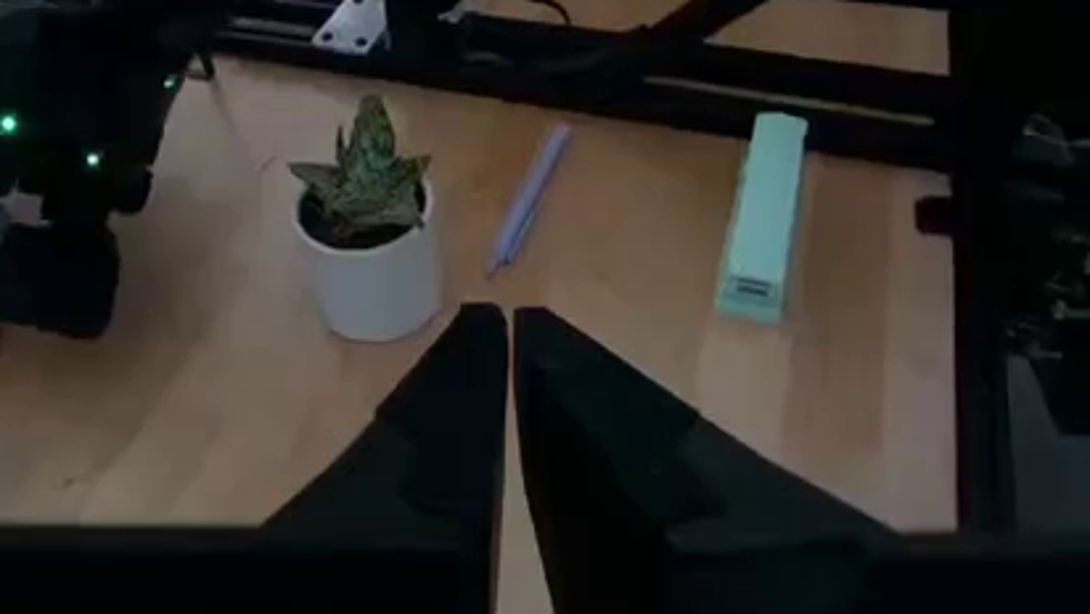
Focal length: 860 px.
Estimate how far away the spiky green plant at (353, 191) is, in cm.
45.7
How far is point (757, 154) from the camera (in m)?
0.493
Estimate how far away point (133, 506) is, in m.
0.417
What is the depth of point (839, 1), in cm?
66.3
